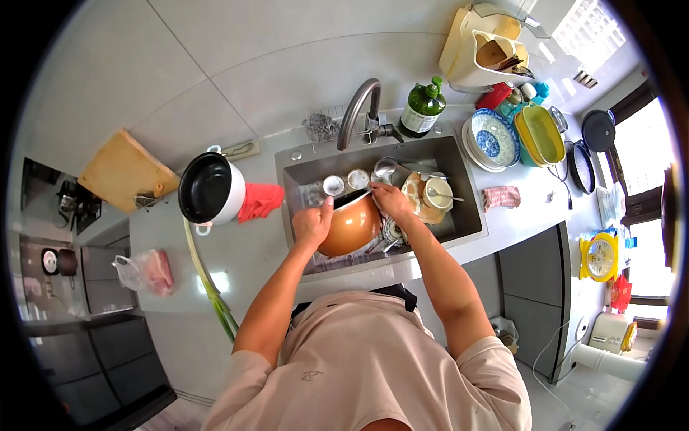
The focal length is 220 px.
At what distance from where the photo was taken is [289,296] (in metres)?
0.41

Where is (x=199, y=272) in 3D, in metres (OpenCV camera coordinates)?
(-0.516, 0.197, 0.649)

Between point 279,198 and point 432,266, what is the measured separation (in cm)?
48.8

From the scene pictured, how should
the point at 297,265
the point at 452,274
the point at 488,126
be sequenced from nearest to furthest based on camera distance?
the point at 452,274 < the point at 297,265 < the point at 488,126

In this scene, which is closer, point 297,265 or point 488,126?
point 297,265

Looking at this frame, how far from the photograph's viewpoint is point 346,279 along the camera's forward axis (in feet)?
2.14

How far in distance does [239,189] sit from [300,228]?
0.950ft

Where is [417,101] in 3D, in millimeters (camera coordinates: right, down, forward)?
(210, -332, 545)

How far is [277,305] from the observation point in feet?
1.24

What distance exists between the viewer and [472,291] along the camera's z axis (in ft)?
1.17

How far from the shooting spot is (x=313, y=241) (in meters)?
0.47

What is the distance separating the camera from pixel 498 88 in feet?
1.78

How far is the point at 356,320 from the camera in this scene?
387 mm

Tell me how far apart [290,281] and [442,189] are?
0.68 m

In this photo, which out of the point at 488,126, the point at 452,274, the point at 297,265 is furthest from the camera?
the point at 488,126

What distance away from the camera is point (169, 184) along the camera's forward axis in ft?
2.00

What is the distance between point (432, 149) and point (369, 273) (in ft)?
2.05

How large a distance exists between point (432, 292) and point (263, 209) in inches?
20.98

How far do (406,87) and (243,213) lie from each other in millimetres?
668

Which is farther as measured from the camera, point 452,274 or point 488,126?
point 488,126

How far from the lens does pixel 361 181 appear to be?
2.738 ft

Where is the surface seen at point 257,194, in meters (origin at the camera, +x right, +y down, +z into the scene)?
(-0.281, -0.075, 0.682)
